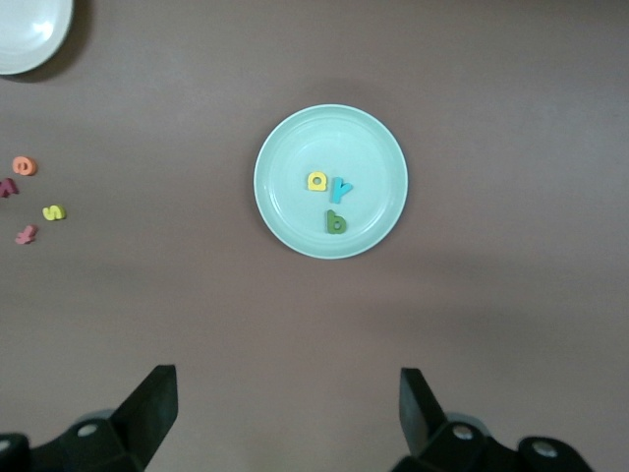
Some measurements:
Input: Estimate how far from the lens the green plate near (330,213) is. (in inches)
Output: 20.4 inches
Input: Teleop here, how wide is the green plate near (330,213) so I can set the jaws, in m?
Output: 0.199 meters
